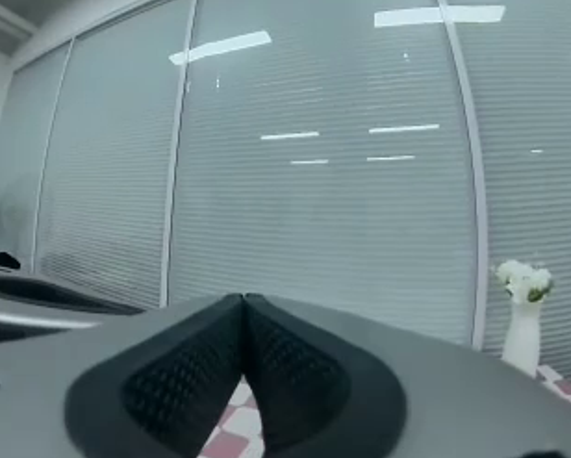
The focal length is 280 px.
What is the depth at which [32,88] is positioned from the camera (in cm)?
144.5

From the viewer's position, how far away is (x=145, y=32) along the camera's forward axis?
1121 millimetres

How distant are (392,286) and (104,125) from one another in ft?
4.82

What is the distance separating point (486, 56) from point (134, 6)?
1.76 m

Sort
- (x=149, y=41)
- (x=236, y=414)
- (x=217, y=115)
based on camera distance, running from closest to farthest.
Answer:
(x=236, y=414), (x=217, y=115), (x=149, y=41)

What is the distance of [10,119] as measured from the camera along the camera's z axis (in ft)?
5.05

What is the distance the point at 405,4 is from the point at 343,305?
108.7 centimetres

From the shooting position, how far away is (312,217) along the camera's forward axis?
3.037 ft

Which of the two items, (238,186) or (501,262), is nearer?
(501,262)

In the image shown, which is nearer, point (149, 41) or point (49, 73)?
point (149, 41)

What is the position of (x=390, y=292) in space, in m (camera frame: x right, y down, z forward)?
(0.319, 0.199, 0.863)

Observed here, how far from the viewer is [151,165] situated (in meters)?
1.10

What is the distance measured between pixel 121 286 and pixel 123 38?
4.427ft

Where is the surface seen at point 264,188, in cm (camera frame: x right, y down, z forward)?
(-7.3, -14.1, 96.8)

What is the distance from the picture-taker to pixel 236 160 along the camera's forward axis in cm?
99.3

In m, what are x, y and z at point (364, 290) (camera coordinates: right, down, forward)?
(0.244, 0.193, 0.885)

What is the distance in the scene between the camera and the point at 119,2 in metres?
1.17

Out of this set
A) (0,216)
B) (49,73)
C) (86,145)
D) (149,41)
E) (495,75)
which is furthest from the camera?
(0,216)

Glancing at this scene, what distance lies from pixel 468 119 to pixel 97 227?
5.213 feet

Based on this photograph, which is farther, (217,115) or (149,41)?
(149,41)

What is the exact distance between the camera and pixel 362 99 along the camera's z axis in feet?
2.84

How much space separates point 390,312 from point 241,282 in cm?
49.4

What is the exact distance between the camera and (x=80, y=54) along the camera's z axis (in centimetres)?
127.7
